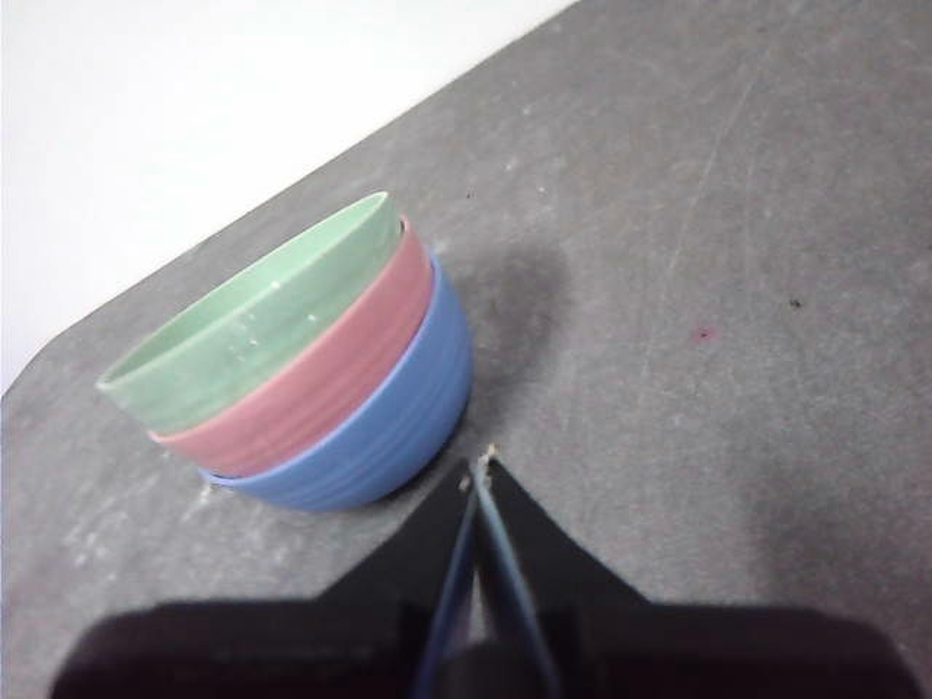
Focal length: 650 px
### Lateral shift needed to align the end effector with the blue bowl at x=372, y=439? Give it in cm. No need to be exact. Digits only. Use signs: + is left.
+4

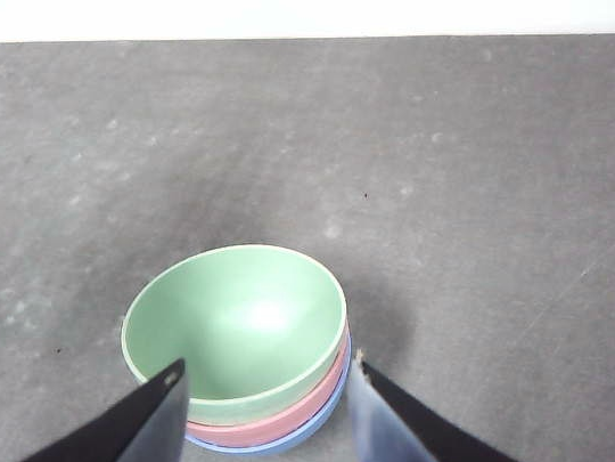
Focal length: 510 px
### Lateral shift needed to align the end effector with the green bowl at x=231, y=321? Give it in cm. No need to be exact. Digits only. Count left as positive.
+3

